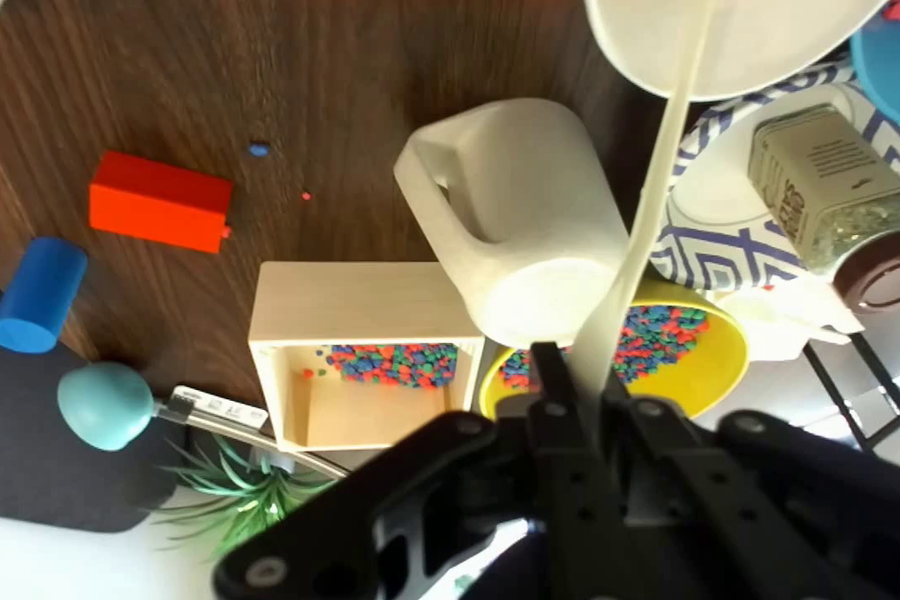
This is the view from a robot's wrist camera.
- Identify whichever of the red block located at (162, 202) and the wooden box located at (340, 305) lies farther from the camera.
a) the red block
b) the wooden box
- b)
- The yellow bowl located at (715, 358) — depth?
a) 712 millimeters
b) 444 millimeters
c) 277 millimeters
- b)
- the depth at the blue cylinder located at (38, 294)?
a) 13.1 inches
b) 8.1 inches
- a)
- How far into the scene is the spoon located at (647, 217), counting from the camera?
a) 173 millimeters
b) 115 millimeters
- a)
